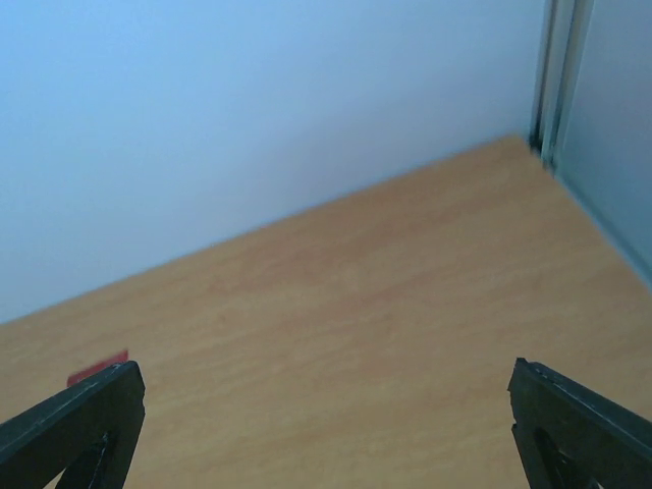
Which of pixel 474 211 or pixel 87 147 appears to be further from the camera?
pixel 474 211

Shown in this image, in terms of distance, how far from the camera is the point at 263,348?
0.429 m

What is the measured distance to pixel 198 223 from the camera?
20.21 inches

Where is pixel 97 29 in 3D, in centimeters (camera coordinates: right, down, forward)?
(-18.3, -17.2, 32.1)

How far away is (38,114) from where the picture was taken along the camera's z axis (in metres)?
0.365

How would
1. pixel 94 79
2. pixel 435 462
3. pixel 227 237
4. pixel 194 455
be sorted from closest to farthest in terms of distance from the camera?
pixel 435 462
pixel 94 79
pixel 194 455
pixel 227 237

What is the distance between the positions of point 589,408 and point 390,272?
0.369 meters

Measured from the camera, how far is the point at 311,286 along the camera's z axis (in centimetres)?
45.7

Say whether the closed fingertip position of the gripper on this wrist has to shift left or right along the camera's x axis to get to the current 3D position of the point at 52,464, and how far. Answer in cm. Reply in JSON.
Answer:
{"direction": "left", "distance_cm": 4.5}

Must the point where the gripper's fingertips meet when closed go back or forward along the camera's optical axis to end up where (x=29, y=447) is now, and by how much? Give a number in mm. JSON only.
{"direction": "back", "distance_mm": 35}

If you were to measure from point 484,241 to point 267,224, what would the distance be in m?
0.271

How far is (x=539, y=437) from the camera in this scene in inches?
3.23

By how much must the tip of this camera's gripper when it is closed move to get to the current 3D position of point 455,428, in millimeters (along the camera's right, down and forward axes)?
(110, 122, 236)

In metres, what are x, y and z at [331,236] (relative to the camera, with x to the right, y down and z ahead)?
(0.010, -0.006, 0.491)

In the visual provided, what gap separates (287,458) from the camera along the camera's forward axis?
0.357m

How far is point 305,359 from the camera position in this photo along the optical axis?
16.07 inches

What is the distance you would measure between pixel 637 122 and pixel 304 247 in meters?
0.349

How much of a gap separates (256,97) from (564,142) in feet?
1.150

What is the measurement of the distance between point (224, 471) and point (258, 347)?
0.119 meters

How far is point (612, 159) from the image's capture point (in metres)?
0.387

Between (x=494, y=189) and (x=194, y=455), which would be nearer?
(x=194, y=455)

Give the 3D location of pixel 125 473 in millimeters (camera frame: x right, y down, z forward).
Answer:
(-43, 51, 87)

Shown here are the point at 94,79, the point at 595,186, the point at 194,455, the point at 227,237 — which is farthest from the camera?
the point at 227,237

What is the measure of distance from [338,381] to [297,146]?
0.255m

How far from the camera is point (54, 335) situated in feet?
1.764

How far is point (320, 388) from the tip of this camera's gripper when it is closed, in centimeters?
30.9

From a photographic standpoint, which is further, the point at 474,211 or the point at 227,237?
the point at 227,237
